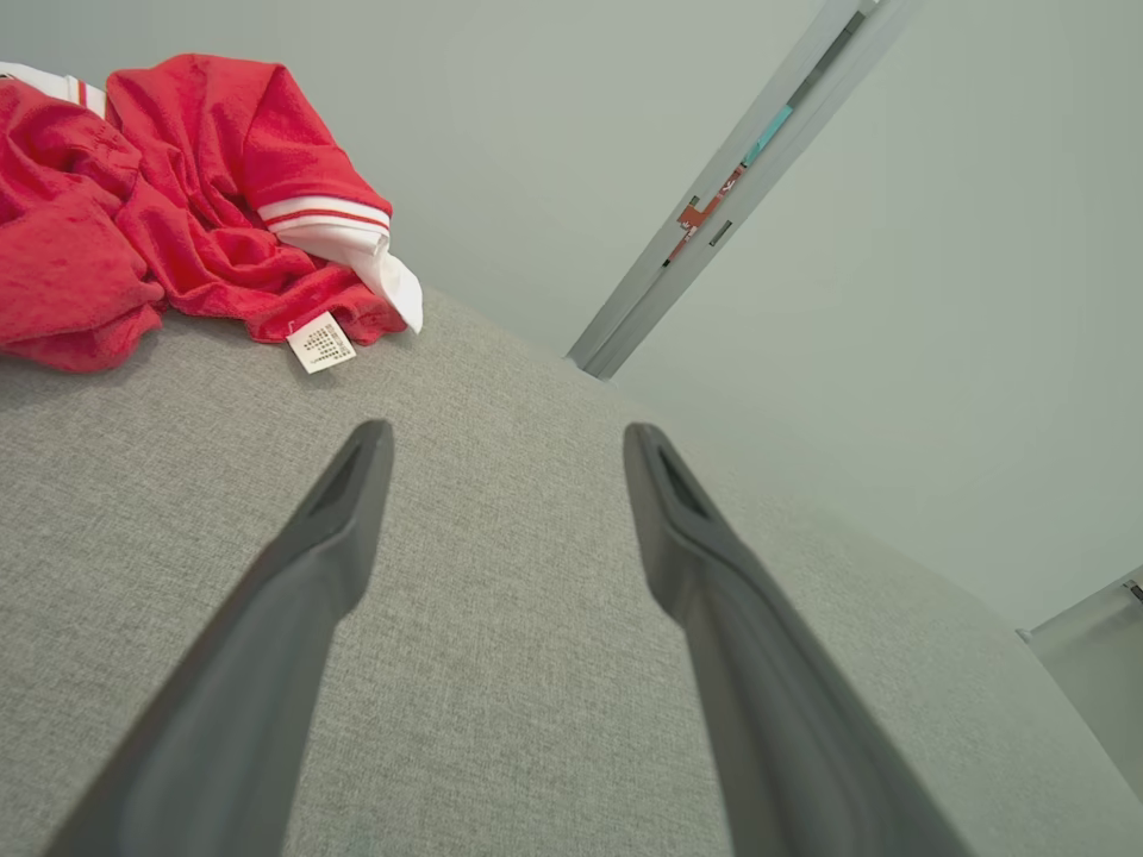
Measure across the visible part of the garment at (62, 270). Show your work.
Real size: about 10.8 cm
Edges: (54, 99), (67, 369)
Apparent size = sqrt((67 - 54)^2 + (369 - 99)^2) = 270 px
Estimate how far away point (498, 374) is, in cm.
40.1
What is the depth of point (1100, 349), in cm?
73.3
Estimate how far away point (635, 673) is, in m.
0.262
